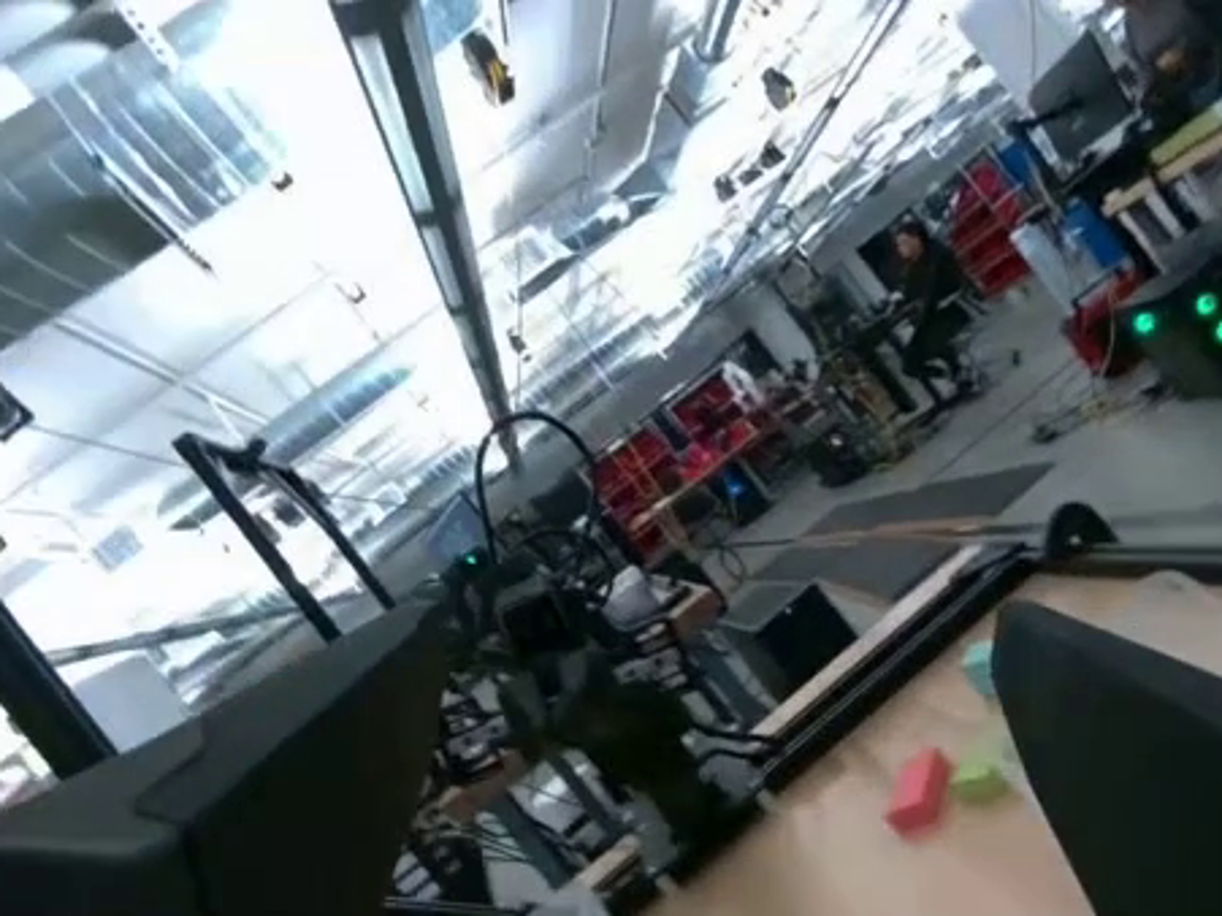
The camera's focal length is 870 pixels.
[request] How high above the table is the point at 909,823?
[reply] Its height is 0.0 inches.
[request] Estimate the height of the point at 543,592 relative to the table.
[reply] Its height is 10.1 inches.
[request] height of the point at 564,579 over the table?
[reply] Its height is 10.0 inches.
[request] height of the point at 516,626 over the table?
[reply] Its height is 9.9 inches.
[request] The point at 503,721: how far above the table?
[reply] It's 8.1 inches up.
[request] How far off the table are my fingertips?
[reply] I'd estimate 10.5 inches.
